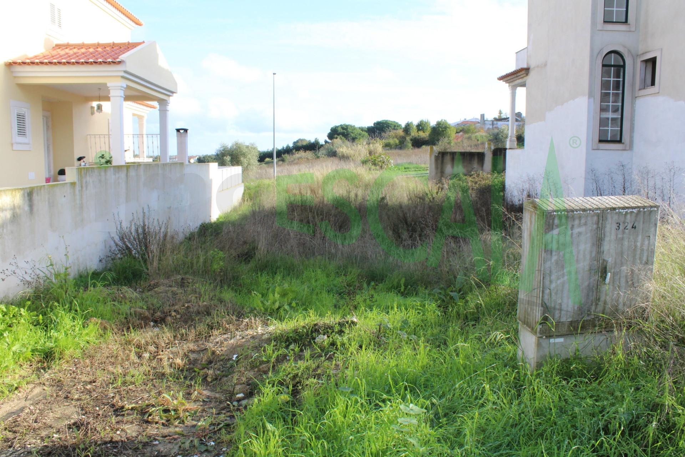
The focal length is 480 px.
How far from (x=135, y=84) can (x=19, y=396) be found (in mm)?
9717

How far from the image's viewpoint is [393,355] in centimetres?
399

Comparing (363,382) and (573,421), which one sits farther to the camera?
(363,382)

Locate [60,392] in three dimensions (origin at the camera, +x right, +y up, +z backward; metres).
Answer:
(-2.27, -1.32, -3.87)

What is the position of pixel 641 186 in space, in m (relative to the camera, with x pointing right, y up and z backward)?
(5.14, 0.72, -8.26)

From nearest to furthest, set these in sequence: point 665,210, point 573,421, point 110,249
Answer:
point 573,421 → point 665,210 → point 110,249

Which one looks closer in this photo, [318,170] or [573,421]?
[573,421]

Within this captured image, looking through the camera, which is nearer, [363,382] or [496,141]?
[363,382]

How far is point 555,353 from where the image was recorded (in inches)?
141

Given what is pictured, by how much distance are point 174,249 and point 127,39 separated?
1278cm

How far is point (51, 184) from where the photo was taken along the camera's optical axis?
21.4 ft

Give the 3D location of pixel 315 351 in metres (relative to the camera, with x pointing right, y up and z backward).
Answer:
(-0.24, -1.12, -4.38)

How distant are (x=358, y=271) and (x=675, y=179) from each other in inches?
265

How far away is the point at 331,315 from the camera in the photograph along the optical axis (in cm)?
556

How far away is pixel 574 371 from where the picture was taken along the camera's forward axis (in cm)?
344

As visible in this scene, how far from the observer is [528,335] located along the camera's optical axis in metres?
3.72

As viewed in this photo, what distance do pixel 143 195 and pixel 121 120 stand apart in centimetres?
245

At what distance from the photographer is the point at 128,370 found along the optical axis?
4.25 meters

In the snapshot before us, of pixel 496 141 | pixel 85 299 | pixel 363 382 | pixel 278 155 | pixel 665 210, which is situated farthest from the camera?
pixel 278 155

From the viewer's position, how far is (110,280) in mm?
7141

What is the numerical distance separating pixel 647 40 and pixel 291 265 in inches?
363

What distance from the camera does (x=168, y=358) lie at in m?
4.55

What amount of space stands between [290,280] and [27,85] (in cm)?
876
